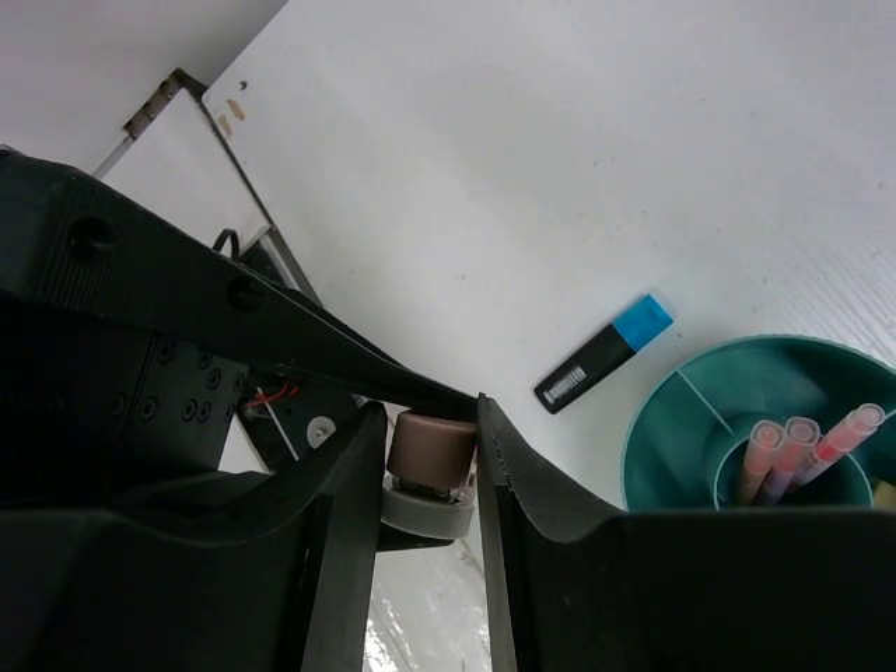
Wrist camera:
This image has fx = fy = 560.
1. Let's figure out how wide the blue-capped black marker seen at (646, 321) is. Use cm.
2.6 cm
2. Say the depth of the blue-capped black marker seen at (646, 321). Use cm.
36.7 cm
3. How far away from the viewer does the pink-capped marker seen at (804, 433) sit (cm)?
23.1 cm
